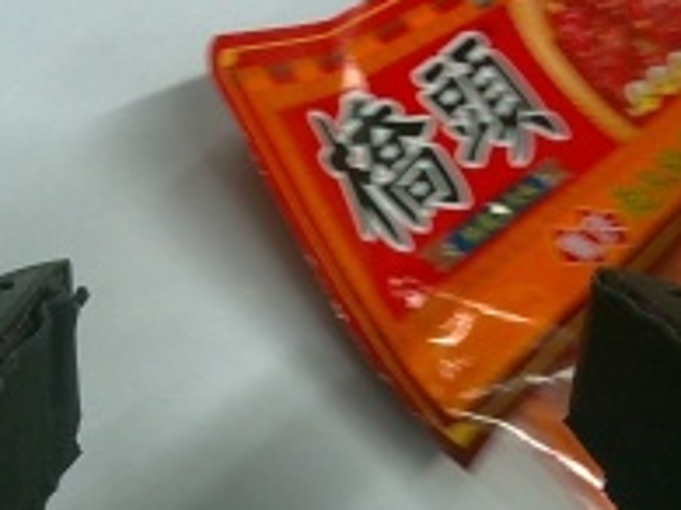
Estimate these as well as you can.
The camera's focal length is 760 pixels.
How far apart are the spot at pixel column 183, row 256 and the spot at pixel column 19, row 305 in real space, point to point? 0.06 meters
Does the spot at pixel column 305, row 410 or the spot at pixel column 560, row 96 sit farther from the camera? The spot at pixel column 560, row 96
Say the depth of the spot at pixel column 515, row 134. 0.18 meters
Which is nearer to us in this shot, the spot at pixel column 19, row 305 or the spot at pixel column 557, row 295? The spot at pixel column 19, row 305
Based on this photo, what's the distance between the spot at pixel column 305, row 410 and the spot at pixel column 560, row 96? 0.10 meters
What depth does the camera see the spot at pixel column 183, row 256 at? 0.14 meters
